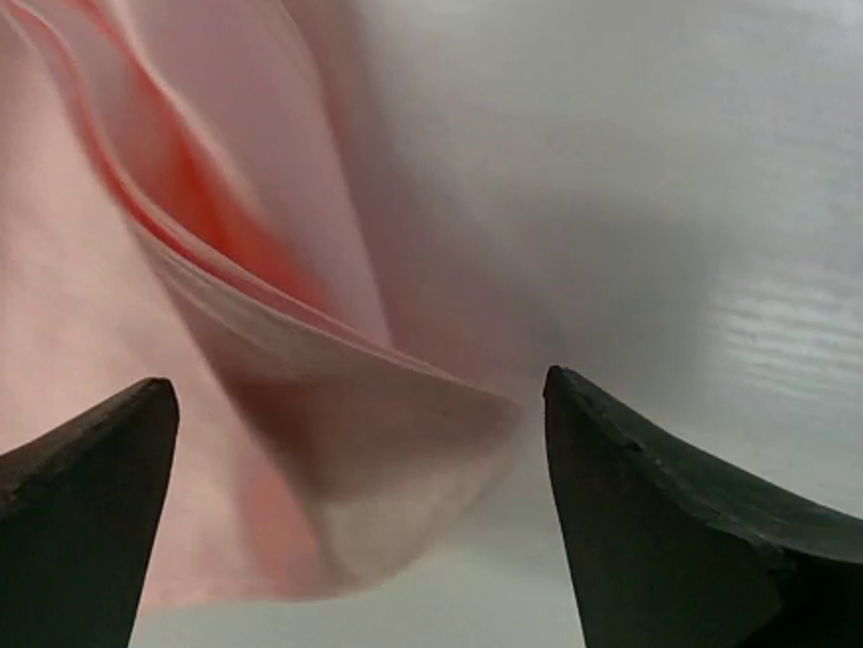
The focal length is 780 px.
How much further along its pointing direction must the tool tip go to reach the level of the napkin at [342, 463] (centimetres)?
1.1 centimetres
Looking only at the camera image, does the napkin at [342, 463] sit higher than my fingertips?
no
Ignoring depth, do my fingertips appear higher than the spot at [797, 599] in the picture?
yes
